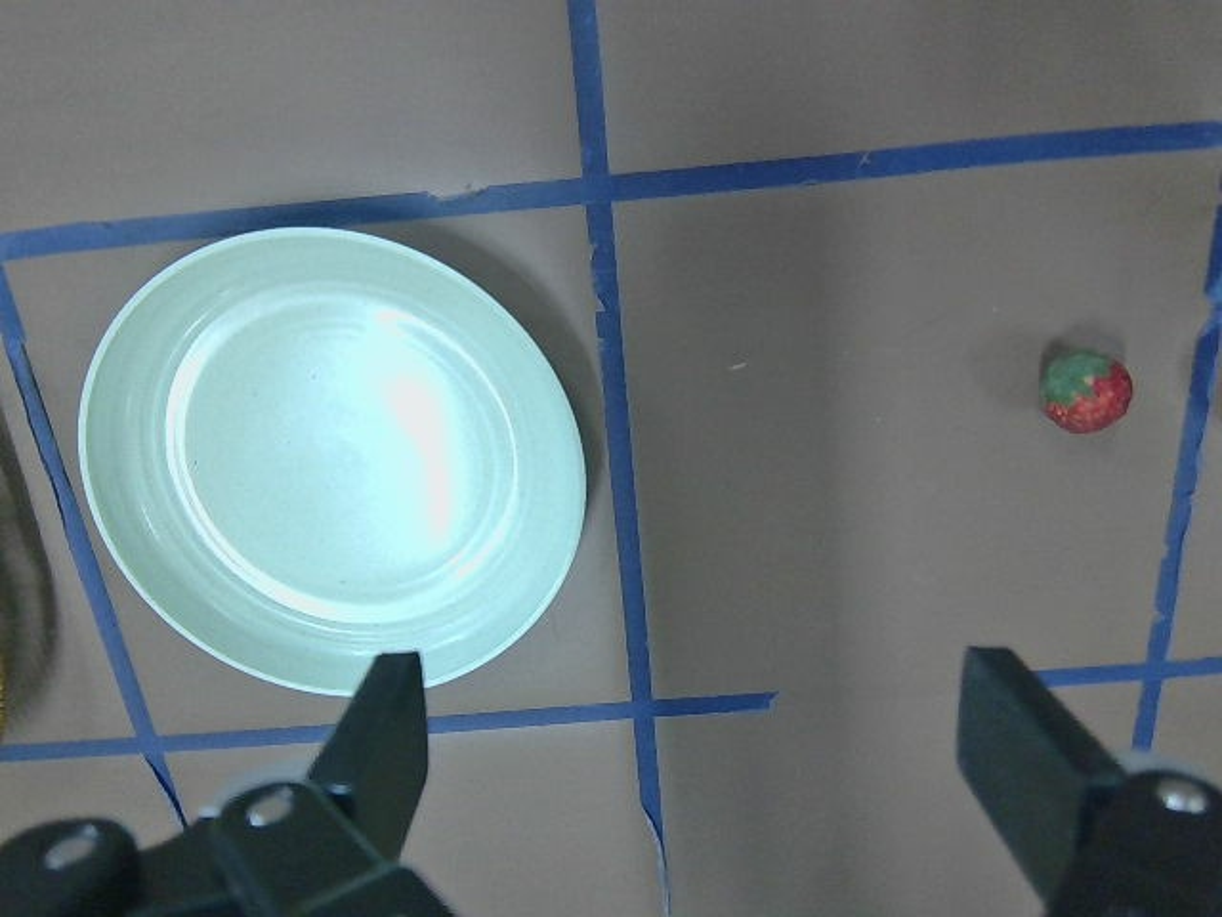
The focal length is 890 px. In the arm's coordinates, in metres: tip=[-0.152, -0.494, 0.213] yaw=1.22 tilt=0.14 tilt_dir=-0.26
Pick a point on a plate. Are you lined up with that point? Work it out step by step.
Plate: at (333, 467)
Where the gripper would land: (657, 371)
Offset right in the image ≈ -0.135 m
Offset up in the image ≈ -0.036 m
Image right, in the arm's axes = (cos(yaw), sin(yaw)) = (cos(1.22), sin(1.22)) = (0.344, 0.939)
Image up, in the arm's axes = (-sin(yaw), cos(yaw)) = (-0.939, 0.344)
Move = offset right * image right + offset up * image up = -0.135 * (0.344, 0.939) + (-0.036) * (-0.939, 0.344) = (-0.013, -0.139) m
Goal = tip + move = (-0.152, -0.494) + (-0.013, -0.139) = (-0.165, -0.633) m
Length of the move = sqrt((-0.013)^2 + (-0.139)^2) = 0.140 m
Lined up (within 0.02 m)? 0.140 >= 0.02, so no
